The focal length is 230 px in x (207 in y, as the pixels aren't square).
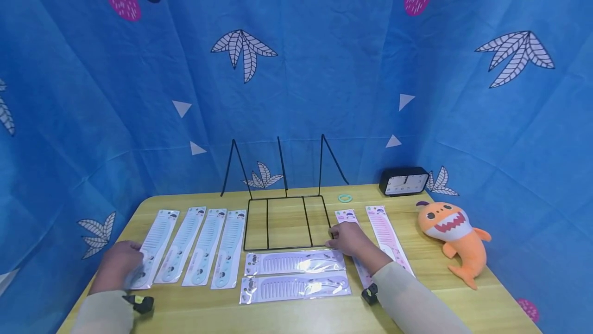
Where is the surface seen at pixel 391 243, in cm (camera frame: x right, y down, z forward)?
(27.4, 23.9, 63.6)

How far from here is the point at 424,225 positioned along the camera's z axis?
63.5 cm

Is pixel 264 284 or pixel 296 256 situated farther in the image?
pixel 296 256

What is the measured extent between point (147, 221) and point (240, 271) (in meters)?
0.365

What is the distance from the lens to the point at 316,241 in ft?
2.121

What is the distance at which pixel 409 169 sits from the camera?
77.7cm

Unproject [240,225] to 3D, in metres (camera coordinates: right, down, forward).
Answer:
(-0.165, 0.200, 0.692)

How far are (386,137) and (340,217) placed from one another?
320 mm

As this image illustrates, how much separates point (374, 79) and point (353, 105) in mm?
89

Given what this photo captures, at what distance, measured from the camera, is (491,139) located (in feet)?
1.906

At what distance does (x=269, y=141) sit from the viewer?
711 millimetres

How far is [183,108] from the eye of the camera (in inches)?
24.53

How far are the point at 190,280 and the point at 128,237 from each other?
0.256 m

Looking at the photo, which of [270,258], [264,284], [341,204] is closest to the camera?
[264,284]

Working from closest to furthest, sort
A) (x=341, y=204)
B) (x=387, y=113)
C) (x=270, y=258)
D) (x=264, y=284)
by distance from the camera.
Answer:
(x=264, y=284) → (x=270, y=258) → (x=387, y=113) → (x=341, y=204)

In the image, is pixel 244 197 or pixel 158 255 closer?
pixel 158 255

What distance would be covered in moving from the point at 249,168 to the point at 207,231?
253mm

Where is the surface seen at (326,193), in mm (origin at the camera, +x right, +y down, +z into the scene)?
(115, 108, 805)

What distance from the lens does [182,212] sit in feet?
2.453

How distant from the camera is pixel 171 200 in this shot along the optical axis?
0.789 m

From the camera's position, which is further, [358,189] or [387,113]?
[358,189]

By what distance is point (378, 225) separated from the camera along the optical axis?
0.688 metres

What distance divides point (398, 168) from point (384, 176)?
58 mm
